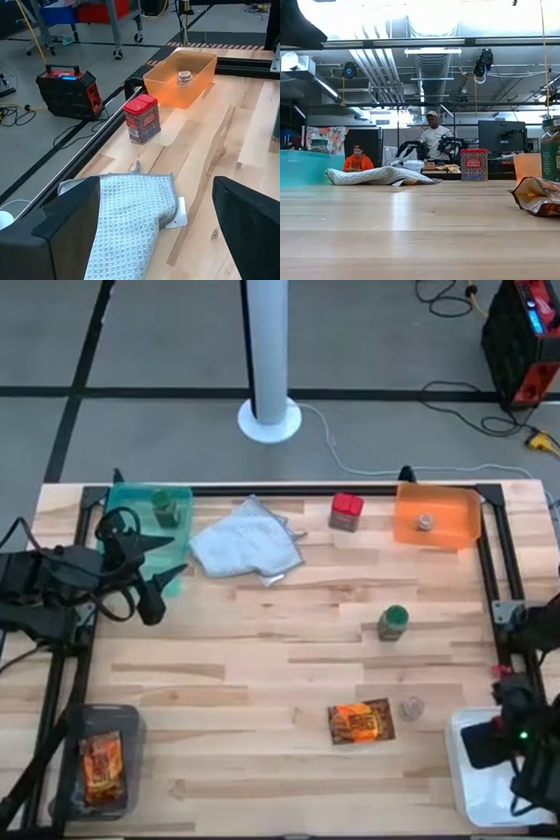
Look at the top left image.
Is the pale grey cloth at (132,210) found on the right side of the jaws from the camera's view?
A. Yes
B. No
B.
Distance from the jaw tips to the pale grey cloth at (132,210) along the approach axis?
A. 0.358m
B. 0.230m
B.
